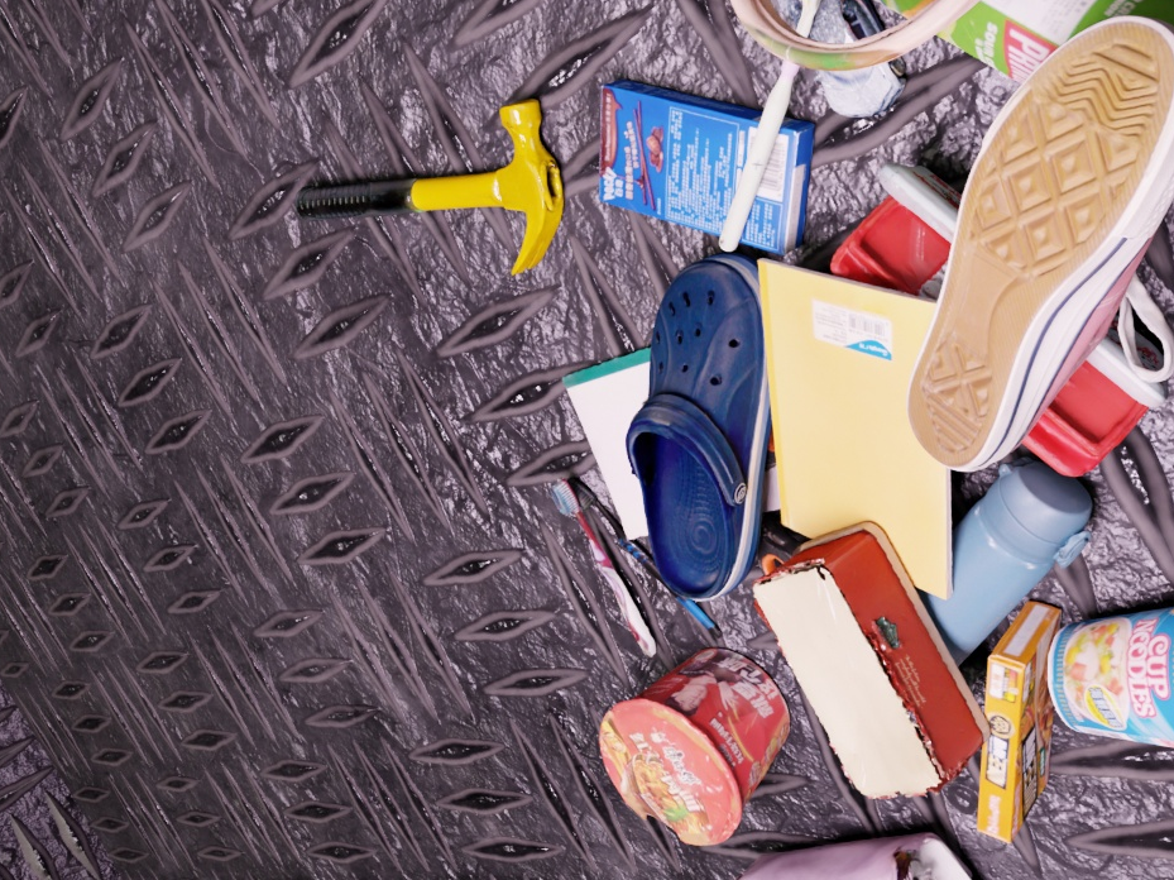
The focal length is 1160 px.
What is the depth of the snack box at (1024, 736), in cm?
79.1
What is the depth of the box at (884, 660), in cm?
76.3
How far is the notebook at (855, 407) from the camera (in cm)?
74.1
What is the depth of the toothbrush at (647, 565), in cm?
99.2
